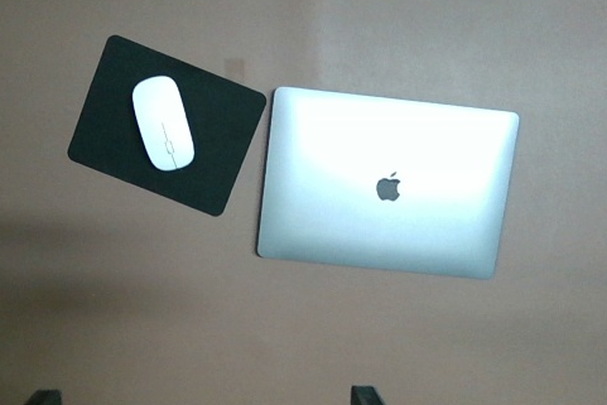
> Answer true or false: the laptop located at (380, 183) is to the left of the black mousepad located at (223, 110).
false
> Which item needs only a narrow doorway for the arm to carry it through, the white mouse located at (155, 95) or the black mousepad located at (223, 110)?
the white mouse
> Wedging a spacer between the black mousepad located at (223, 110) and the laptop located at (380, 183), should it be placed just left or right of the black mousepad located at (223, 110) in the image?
right
